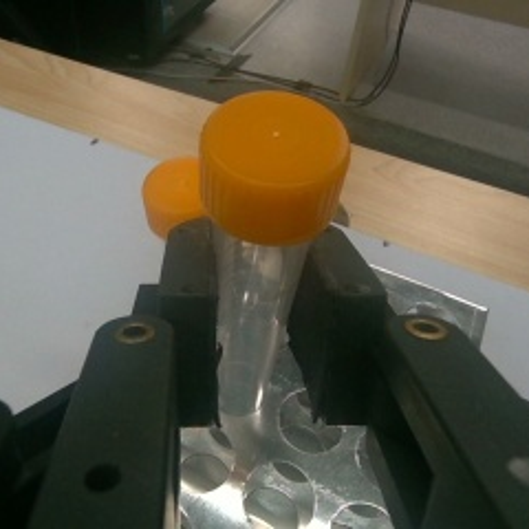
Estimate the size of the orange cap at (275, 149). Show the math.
True size ≈ 2.0 cm
Edges: (275, 93), (275, 243)
Size in pixels = 243 − 93 = 150 px
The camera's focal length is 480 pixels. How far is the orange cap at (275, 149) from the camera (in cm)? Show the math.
Depth = focal length × true size / size in pixels = 480 × 2.0 / 150 = 6.4 cm
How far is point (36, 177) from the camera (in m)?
0.306
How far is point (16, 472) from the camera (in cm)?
6.1
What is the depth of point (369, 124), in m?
1.447
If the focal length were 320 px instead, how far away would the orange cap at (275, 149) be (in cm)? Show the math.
Depth = focal length × true size / size in pixels = 320 × 2.0 / 150 = 4.3 cm
